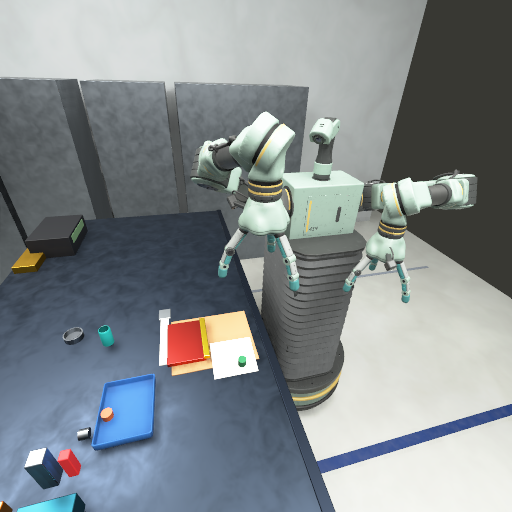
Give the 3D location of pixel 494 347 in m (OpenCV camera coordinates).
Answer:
(1.612, 0.618, 1.922)

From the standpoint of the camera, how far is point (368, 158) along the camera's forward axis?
3150 mm

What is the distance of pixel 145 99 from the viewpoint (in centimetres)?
188.7

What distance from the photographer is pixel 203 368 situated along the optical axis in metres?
0.772

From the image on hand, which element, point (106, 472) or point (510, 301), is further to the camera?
point (510, 301)

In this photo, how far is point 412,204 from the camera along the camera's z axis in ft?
1.957

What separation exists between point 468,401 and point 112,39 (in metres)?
3.345

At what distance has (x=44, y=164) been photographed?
1936mm

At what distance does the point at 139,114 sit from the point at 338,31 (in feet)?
6.102

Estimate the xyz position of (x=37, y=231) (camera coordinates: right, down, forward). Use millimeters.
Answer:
(-939, -105, 1222)

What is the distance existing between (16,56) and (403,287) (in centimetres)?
288.3

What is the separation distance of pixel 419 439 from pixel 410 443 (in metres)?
0.057

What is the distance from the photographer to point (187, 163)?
2.165 m

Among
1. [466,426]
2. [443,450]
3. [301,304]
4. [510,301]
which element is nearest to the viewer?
[301,304]

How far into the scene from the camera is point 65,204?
2.101 m

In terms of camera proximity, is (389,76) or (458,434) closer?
(458,434)

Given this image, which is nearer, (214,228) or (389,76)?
(214,228)

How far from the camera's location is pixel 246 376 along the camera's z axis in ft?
2.495

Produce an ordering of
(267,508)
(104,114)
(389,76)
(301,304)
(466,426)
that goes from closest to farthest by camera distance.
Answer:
(267,508) → (301,304) → (466,426) → (104,114) → (389,76)

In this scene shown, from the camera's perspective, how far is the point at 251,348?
2.707ft

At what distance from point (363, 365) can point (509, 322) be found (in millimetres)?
1294

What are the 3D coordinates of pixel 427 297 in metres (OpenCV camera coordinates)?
(1.417, 0.343, 2.351)

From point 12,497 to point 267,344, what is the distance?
24.08 inches
